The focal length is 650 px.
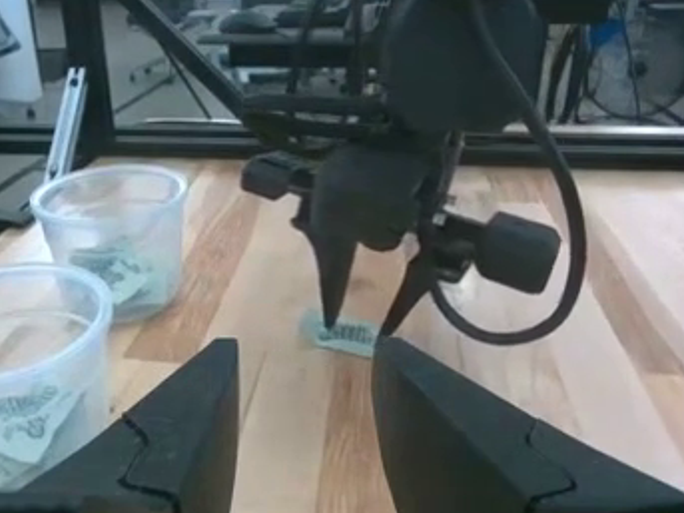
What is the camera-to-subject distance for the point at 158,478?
0.060m

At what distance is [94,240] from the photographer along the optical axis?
38.6 cm

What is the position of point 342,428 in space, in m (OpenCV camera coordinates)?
(-0.001, 0.091, 0.350)

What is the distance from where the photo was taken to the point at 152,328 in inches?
16.89

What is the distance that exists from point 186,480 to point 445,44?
0.242m

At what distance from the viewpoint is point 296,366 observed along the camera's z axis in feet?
1.305

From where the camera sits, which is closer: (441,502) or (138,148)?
(441,502)

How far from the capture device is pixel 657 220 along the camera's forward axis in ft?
2.037

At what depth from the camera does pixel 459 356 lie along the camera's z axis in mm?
415

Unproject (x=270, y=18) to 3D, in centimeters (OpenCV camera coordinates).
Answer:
(-14.9, -48.2, 130.1)

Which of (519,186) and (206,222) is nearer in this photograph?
(206,222)

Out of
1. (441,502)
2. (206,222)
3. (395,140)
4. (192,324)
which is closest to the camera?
(441,502)

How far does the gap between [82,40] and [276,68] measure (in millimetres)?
578

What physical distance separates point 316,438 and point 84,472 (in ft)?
0.960

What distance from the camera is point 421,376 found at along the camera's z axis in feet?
0.295

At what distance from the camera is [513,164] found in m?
0.754

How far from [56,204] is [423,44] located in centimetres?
27.8

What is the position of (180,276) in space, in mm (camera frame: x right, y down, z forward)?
(-119, 15, 464)

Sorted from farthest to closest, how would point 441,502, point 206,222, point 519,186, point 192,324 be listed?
point 519,186, point 206,222, point 192,324, point 441,502

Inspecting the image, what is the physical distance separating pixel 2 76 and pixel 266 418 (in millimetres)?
3914

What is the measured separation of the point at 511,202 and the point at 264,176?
12.69 inches

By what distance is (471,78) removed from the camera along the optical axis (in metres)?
0.276

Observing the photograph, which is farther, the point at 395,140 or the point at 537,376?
the point at 537,376
